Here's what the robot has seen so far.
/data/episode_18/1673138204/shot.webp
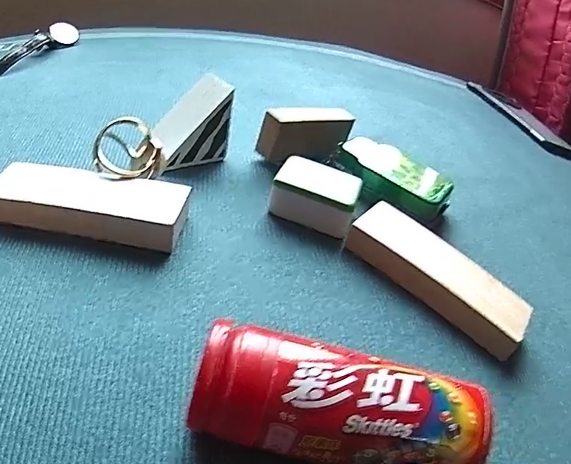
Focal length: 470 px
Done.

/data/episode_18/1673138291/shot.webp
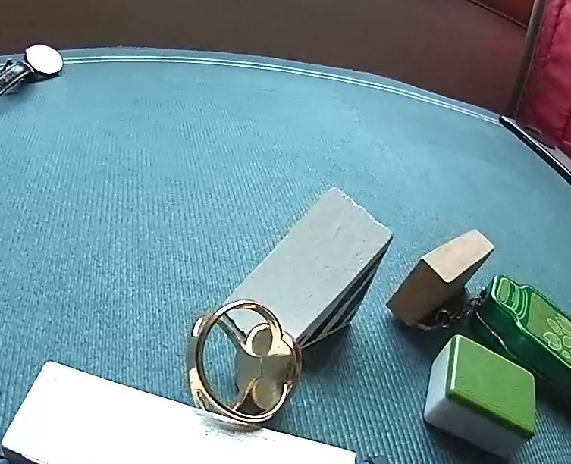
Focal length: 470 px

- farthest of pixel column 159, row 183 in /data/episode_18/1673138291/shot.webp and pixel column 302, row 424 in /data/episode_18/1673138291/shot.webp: pixel column 159, row 183 in /data/episode_18/1673138291/shot.webp
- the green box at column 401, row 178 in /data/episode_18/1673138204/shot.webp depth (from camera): 246mm
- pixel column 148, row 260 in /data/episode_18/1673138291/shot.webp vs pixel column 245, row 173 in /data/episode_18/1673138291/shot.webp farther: pixel column 245, row 173 in /data/episode_18/1673138291/shot.webp
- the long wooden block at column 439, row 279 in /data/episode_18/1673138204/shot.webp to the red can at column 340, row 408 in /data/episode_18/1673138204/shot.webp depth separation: 75mm
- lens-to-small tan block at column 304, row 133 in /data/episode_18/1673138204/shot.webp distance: 255mm
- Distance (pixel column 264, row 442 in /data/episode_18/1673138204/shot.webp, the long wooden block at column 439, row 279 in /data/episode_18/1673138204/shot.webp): 110mm
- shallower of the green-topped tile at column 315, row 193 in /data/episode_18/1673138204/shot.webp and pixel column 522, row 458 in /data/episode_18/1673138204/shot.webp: pixel column 522, row 458 in /data/episode_18/1673138204/shot.webp
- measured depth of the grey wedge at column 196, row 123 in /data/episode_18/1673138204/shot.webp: 234mm
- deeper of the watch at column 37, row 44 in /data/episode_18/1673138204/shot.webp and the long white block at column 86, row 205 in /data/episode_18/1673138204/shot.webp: the watch
